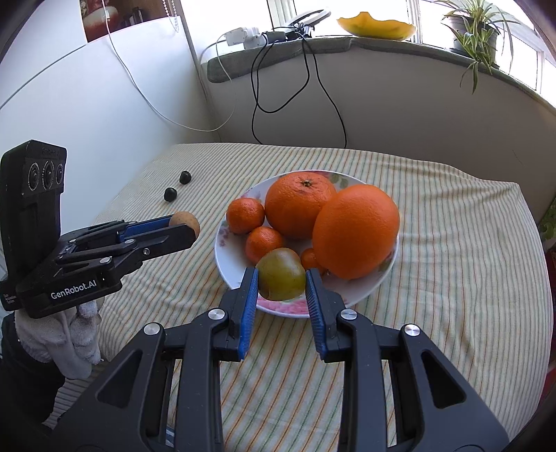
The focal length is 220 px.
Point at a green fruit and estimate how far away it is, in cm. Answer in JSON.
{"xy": [280, 269], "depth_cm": 11.7}
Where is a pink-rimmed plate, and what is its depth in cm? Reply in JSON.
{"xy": [232, 263], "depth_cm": 19.5}
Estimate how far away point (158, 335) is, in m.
0.060
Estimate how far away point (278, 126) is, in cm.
55.9
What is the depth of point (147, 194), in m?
0.375
